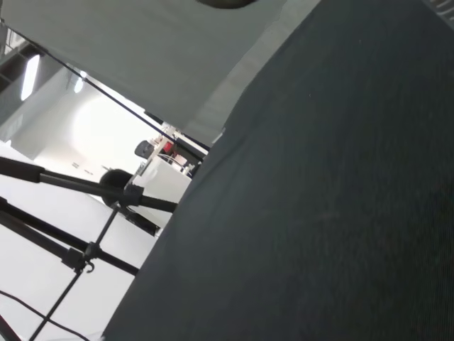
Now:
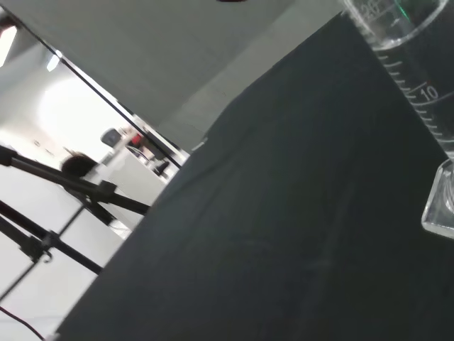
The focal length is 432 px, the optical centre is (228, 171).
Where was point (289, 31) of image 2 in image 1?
[299, 12]
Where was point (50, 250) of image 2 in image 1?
[92, 260]
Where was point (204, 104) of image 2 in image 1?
[226, 99]
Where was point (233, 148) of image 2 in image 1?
[247, 133]
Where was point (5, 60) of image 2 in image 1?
[32, 88]
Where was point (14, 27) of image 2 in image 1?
[37, 55]
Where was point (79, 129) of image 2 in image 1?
[112, 145]
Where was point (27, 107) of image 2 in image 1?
[61, 131]
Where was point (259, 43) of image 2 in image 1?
[271, 30]
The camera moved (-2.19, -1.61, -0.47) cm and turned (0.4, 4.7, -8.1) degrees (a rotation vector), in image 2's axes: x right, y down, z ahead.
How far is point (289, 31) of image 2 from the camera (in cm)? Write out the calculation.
Match in image 1: (299, 12)
Lens distortion: small
Without the rotation = (299, 12) rotated by (-0.4, -4.7, 8.1) degrees = (284, 26)
Parallax in x = 284 - 289 = -5 px, too small to triangulate
Estimated depth: about 181.5 cm
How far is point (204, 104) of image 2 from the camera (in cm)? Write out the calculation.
Match in image 1: (226, 99)
Lens distortion: small
Without the rotation = (226, 99) rotated by (-0.4, -4.7, 8.1) degrees = (201, 100)
Parallax in y = 100 - 104 = -4 px, too small to triangulate
Estimated depth: about 219.4 cm
